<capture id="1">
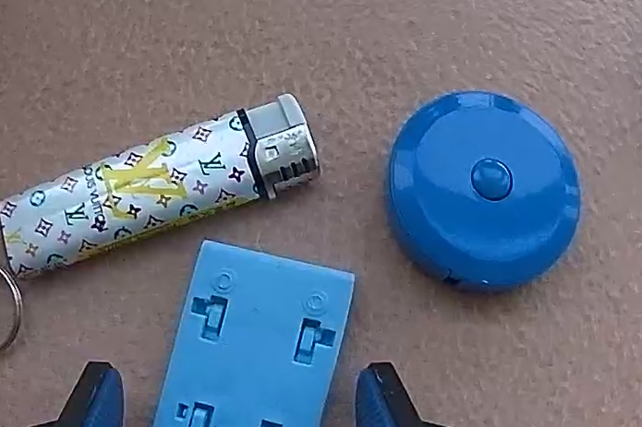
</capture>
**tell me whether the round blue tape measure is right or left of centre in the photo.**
right

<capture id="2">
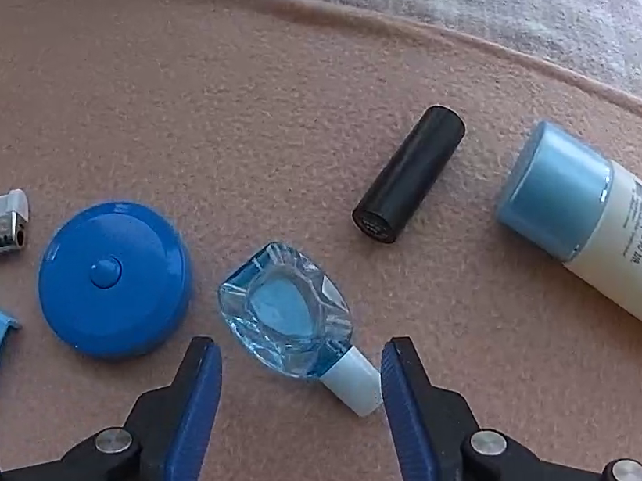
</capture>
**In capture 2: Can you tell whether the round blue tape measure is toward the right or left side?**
left

